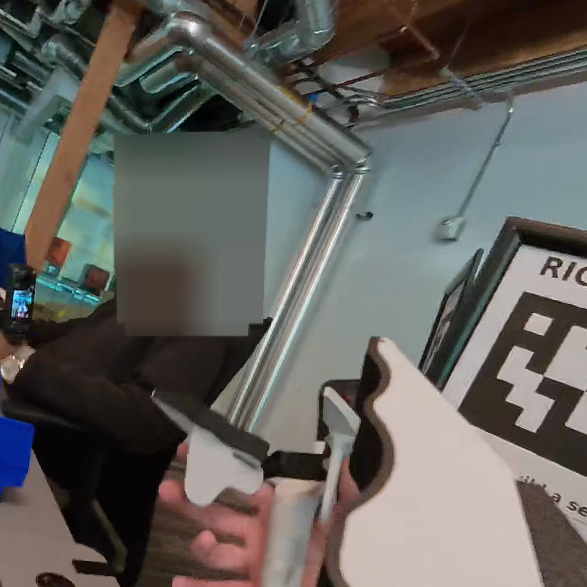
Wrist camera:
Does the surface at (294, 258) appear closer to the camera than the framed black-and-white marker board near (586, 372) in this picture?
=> No.
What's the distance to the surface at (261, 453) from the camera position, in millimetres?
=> The depth is 362 mm.
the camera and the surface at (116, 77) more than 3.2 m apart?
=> Yes.
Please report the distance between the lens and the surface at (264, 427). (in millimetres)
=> Roughly 3966 mm.
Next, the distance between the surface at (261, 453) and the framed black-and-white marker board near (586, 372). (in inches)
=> It comes to 15.7 in.
